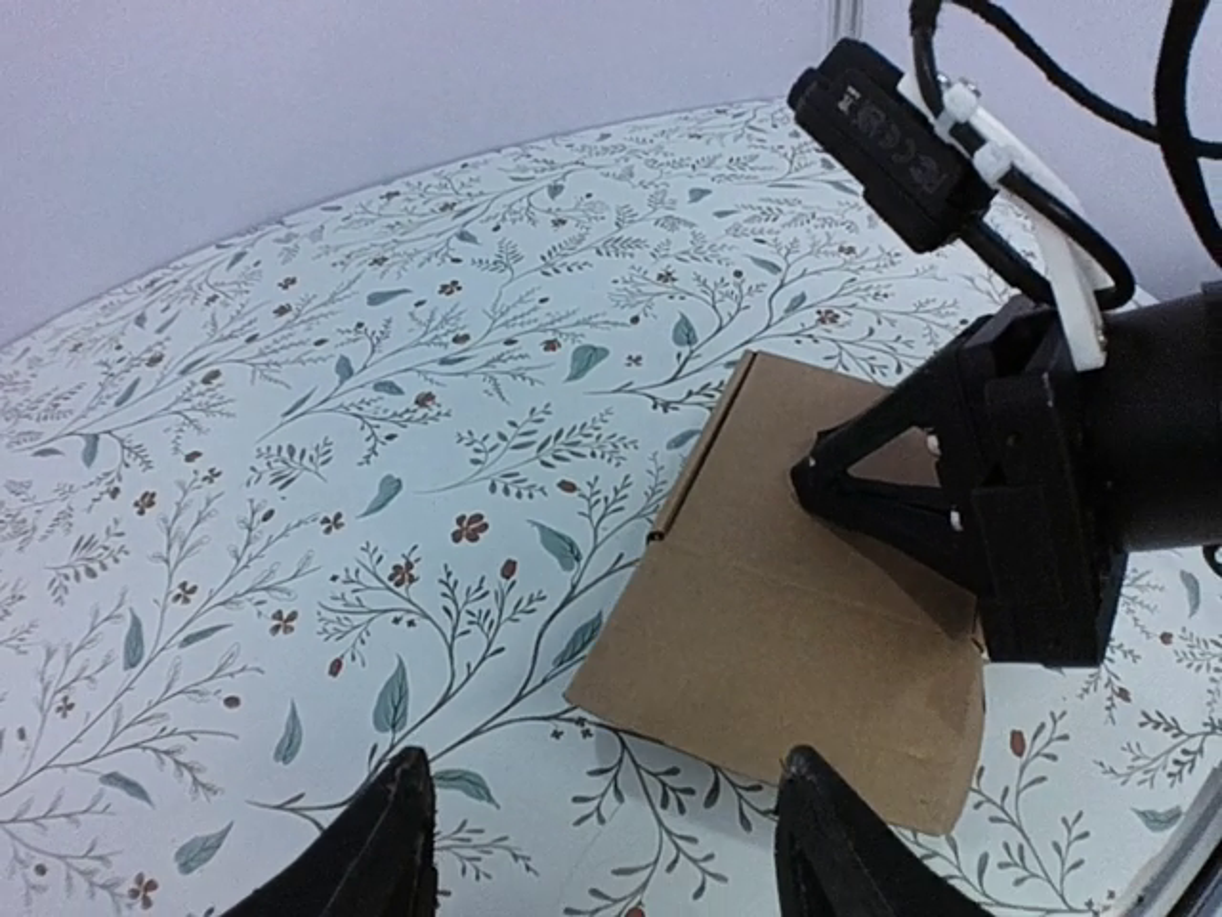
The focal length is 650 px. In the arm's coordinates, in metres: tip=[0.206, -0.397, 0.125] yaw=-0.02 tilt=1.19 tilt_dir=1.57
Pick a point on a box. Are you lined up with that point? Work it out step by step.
Box: pixel (766, 631)
Where the gripper would land, going straight down: (617, 870)
Offset right in the picture ≈ 0.044 m
Offset up in the picture ≈ 0.060 m
Picture right, in the arm's axes = (cos(yaw), sin(yaw)) = (cos(-0.02), sin(-0.02)) = (1.000, -0.020)
Picture up, in the arm's axes = (-sin(yaw), cos(yaw)) = (0.020, 1.000)
Move = offset right * picture right + offset up * picture up = 0.044 * (1.000, -0.020) + 0.060 * (0.020, 1.000) = (0.045, 0.059) m
New position = tip + move = (0.206, -0.397) + (0.045, 0.059) = (0.251, -0.338) m
Length of the move = sqrt(0.045^2 + 0.059^2) = 0.074 m
Lined up (within 0.02 m)? 0.074 >= 0.02, so no
